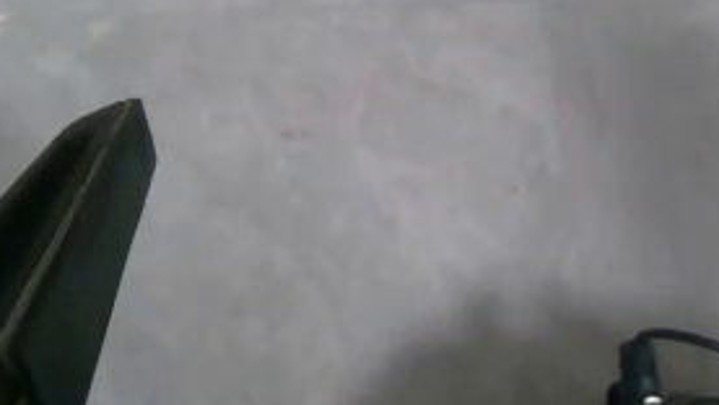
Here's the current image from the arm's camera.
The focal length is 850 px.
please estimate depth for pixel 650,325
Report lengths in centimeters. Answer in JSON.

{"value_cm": 76.2}

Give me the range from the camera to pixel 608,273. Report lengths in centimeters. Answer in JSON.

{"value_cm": 77.3}

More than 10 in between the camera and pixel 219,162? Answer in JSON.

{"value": true}

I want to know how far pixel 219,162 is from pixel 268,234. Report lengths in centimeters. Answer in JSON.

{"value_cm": 8.3}

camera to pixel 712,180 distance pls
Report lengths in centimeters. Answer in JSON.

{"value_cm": 79.6}

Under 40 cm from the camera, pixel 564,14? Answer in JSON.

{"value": false}

